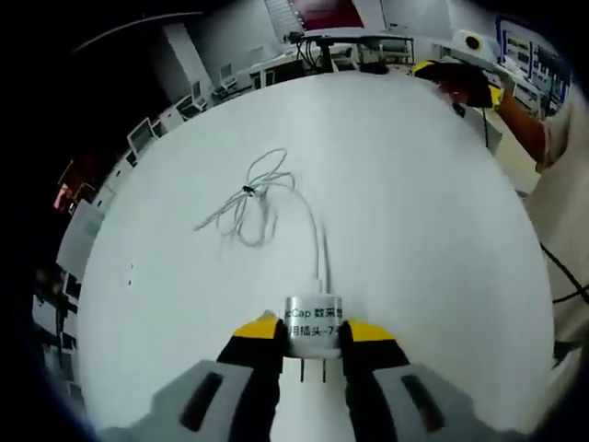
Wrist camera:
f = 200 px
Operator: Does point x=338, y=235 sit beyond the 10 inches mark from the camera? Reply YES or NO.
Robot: NO
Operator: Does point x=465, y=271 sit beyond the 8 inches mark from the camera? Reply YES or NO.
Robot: NO
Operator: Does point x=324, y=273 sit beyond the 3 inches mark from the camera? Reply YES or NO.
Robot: YES
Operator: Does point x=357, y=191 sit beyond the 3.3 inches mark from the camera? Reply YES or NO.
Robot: YES
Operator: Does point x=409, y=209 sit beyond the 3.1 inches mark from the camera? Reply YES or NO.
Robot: YES
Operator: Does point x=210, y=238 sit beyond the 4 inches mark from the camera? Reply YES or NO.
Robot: YES
